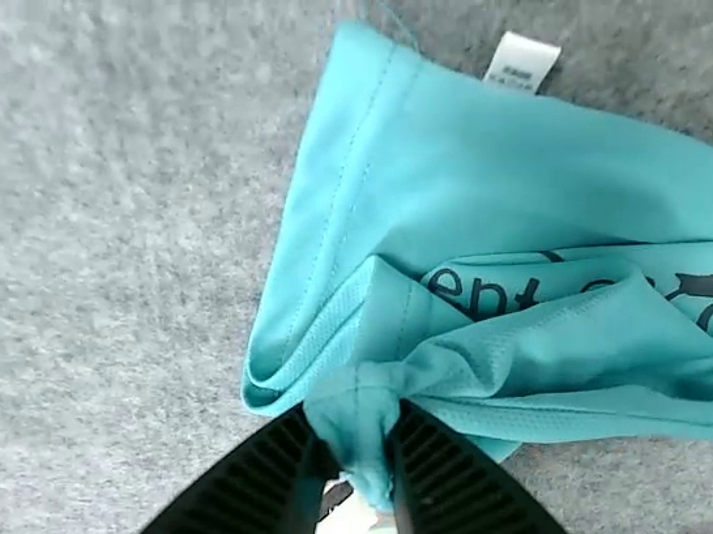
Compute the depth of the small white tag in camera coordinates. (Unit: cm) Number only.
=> 13.3
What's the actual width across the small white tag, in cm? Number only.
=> 1.3
